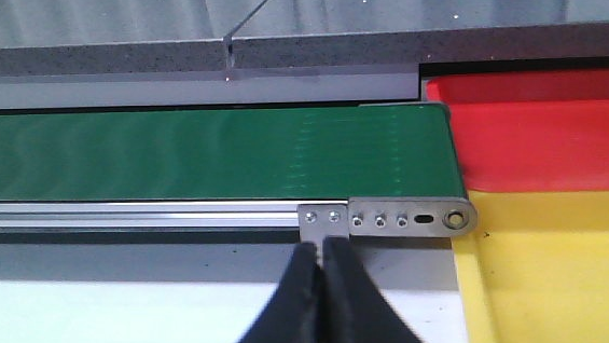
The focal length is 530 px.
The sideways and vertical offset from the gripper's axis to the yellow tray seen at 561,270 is 6.4 in to the right and 5.6 in down.
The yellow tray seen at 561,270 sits 12.0 in from the gripper's fingertips.
